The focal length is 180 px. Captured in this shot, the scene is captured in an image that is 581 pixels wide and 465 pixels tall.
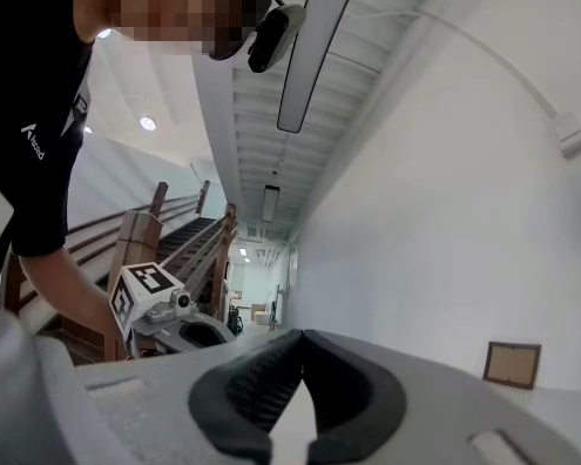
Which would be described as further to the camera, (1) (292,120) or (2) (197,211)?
(2) (197,211)

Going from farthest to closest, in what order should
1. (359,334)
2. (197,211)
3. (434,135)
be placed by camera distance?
(197,211) → (359,334) → (434,135)

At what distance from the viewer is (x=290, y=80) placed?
0.969 metres

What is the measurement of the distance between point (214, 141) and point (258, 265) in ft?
10.315

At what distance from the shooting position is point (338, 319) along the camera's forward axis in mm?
1303

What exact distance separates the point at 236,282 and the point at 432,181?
4.245m

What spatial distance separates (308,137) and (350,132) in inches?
19.64

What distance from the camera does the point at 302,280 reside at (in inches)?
105.73

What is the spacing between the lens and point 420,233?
2.152ft

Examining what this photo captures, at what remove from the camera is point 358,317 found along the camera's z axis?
3.389ft

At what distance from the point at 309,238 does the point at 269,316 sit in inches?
92.83

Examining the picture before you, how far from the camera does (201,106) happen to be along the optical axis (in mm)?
1332

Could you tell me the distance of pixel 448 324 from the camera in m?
0.436

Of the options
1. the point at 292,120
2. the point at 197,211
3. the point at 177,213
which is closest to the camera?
the point at 292,120

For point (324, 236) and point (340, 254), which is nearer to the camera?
point (340, 254)

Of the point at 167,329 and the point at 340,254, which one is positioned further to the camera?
the point at 340,254

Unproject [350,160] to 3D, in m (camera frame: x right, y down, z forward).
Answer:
(0.536, -0.664, 1.507)

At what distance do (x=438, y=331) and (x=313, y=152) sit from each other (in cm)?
211.6

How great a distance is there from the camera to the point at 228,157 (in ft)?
6.625

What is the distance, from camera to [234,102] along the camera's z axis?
150.4 cm

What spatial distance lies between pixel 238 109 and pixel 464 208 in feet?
6.435

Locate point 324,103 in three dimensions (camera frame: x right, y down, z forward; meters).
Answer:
(0.300, -1.209, 1.452)

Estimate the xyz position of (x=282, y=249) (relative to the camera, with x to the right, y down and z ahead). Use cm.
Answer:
(-20.0, 40.8, 424.4)
